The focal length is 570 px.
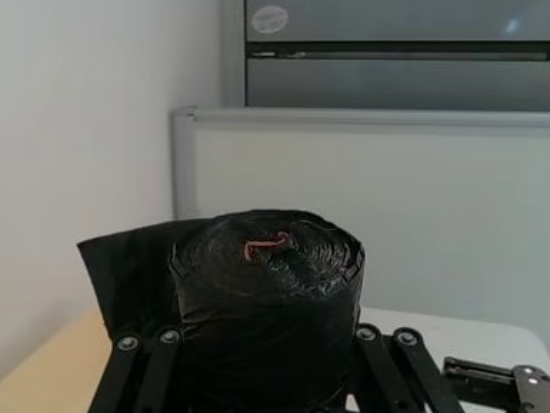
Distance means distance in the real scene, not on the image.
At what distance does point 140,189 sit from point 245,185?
16.7 cm

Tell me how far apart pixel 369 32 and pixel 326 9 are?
85 mm

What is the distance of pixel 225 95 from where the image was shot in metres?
1.05

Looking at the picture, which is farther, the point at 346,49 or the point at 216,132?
the point at 346,49

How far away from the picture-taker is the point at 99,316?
0.54 meters

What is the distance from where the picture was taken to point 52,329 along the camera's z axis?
57.3 cm

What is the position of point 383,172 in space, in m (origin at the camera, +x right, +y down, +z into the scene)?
(0.155, -0.048, 0.815)

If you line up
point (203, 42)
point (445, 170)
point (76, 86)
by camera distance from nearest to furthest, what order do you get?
point (76, 86) < point (445, 170) < point (203, 42)

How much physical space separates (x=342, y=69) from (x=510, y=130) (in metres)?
0.36

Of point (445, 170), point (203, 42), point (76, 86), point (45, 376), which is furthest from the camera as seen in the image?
point (203, 42)

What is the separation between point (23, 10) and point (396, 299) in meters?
0.63

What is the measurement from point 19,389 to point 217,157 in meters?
0.49

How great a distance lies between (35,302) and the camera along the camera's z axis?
54.3 cm

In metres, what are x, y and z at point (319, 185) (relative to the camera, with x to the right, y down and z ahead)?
(0.065, -0.031, 0.836)

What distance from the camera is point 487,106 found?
1015 millimetres

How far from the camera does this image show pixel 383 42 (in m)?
1.01

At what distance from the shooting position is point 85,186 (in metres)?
0.62

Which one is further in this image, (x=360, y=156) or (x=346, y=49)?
(x=346, y=49)

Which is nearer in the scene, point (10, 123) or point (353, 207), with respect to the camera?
point (10, 123)

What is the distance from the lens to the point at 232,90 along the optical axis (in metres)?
1.05

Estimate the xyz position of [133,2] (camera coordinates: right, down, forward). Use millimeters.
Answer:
(-175, -252, 703)

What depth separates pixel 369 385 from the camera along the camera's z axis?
13.7cm

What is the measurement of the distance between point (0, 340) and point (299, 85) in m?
0.72
